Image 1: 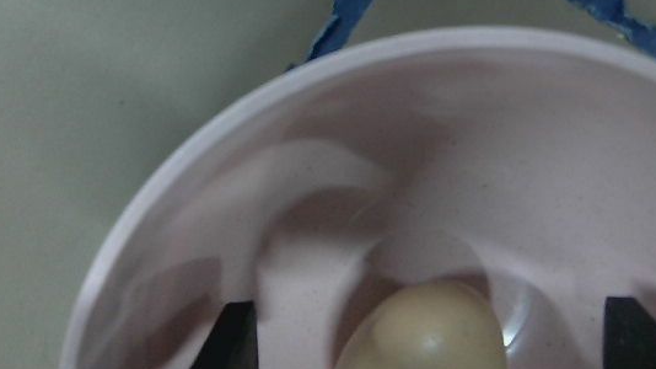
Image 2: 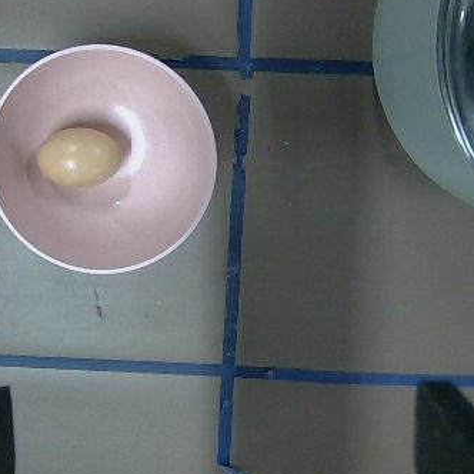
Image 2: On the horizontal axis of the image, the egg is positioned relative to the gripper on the left.
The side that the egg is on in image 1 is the right.
